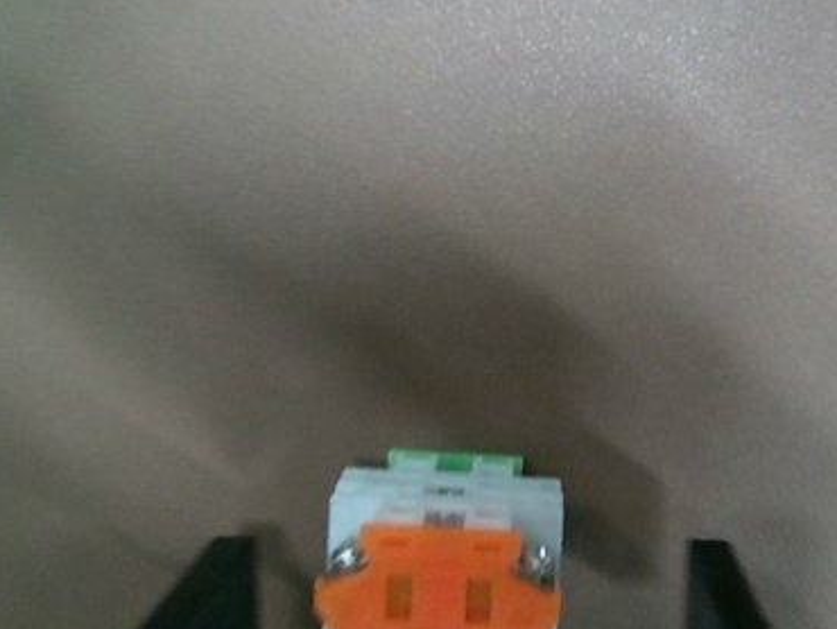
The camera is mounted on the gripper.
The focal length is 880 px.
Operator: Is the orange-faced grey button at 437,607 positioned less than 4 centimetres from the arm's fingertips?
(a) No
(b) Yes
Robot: b
